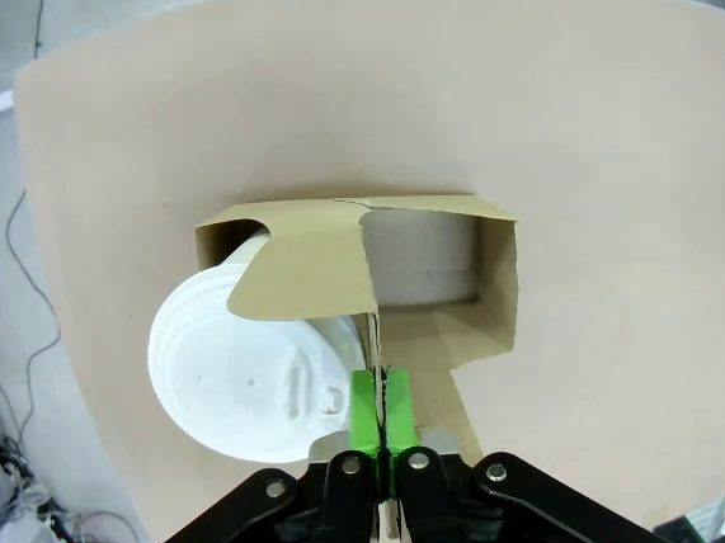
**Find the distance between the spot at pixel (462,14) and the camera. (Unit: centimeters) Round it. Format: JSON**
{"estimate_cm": 30}

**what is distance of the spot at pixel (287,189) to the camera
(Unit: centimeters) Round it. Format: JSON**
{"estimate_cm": 33}

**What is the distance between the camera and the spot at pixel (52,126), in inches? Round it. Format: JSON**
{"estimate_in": 12}

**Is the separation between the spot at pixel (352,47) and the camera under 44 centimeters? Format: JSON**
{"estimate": true}

